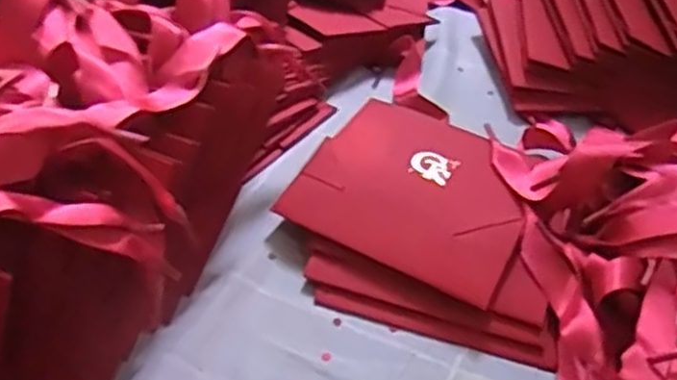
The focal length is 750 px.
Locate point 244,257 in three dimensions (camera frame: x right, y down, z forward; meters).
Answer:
(-0.056, 0.040, 0.446)

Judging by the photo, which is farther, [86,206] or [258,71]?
[258,71]

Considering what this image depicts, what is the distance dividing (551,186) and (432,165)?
8.0 cm

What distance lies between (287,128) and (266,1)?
0.096m

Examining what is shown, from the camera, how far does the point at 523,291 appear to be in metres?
0.429

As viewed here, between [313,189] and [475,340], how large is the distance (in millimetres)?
133

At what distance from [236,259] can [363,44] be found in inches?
9.66

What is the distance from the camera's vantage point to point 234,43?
0.408m

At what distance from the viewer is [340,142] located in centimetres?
50.0

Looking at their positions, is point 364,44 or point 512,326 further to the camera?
point 364,44

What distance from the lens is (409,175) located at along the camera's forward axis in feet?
1.597

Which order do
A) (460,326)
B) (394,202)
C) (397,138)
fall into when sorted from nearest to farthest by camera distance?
(460,326), (394,202), (397,138)

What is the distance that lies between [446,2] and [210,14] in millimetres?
363

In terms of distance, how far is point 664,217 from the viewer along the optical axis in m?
0.418

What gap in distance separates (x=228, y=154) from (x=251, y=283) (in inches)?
3.06

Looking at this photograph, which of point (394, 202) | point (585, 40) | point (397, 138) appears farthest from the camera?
point (585, 40)

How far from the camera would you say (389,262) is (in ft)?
1.447

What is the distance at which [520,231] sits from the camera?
1.469 ft

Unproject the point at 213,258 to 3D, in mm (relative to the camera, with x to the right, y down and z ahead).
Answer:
(-74, 41, 443)

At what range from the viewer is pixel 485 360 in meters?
0.413

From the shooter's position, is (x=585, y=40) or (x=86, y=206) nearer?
(x=86, y=206)

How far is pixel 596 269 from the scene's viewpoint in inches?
16.15

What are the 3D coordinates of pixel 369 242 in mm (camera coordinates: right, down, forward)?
(19, 32, 447)
